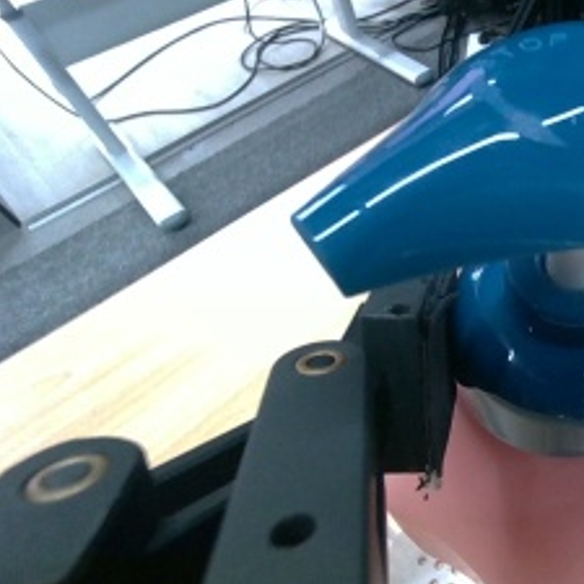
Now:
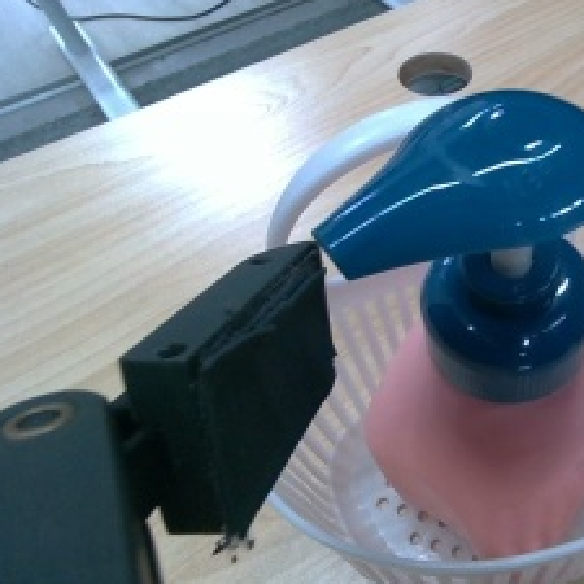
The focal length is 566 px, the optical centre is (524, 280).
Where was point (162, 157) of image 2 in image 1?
[211, 294]
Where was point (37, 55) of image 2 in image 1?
[80, 160]
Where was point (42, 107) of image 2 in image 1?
[89, 208]
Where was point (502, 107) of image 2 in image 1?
moved
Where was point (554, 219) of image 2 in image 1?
moved
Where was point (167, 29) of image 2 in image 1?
[193, 120]
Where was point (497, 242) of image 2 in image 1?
moved
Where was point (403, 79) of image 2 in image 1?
hidden
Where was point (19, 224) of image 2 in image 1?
[101, 372]
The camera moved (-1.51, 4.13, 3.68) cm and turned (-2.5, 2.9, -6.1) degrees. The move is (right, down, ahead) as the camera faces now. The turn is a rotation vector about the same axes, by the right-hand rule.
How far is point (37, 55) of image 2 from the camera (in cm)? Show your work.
In image 1: (80, 160)
Lens distortion: too large to triangulate
Depth by eye ≈ 138.1 cm
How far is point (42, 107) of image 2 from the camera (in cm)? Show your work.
In image 1: (89, 208)
Lens distortion: too large to triangulate
Depth by eye ≈ 128.2 cm
